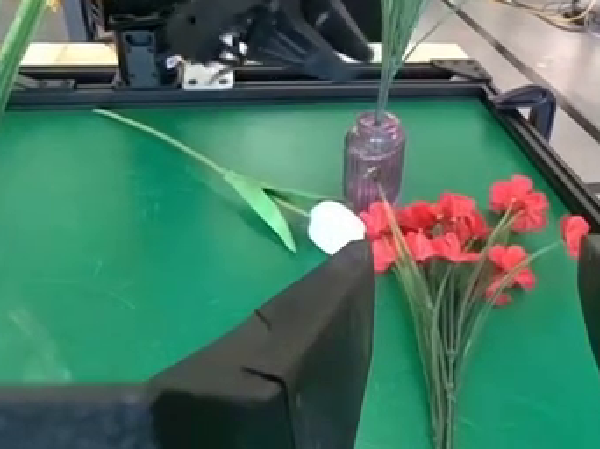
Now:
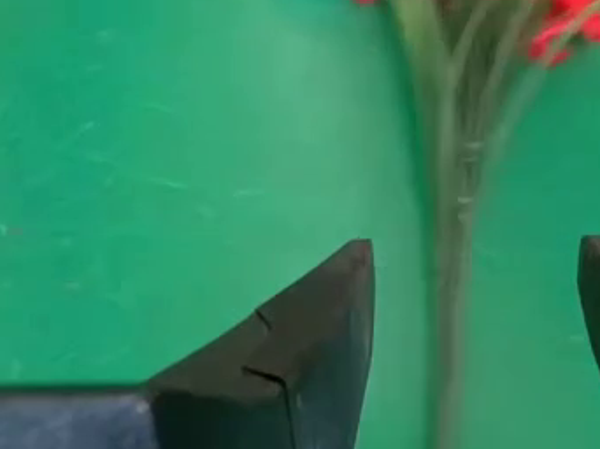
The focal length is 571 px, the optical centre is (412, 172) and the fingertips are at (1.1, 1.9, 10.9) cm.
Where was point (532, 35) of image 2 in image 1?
[483, 285]
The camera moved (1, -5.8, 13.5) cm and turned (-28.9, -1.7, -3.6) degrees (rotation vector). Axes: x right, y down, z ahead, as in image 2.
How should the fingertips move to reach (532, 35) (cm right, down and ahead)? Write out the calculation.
Same point in image 1: (483, 285)
Lens distortion: small
With the camera's turn undone = (483, 285) rotated by (28.9, 1.7, 3.6) degrees = (505, -5)
Shift in y = -5 - 35 = -40 px
Pixels from centre = -5 - 172 = -177 px
Depth = (focal length * move down - pixels from centre * move ahead) / shift = (571 * (-5.8) - (-177) * 13.5) / (-40) = (-3311.8 - (-2389.5)) / (-40) = -922.3 / (-40) = 23.1 cm
Right of the camera = (x - centre x) * depth / focal length = (532 - 412) * 23.1 / 571 = 4.9 cm
Down from the camera = (y - centre y) * depth / focal length = (35 - 172) * 23.1 / 571 = -5.5 cm
Offset = (right, down, depth) - fingertips = (4.9, -5.5, 23.1) - (1.1, 1.9, 10.9) = (3.8, -7.4, 12.2) cm
Would closing now pinch that exact spot? no
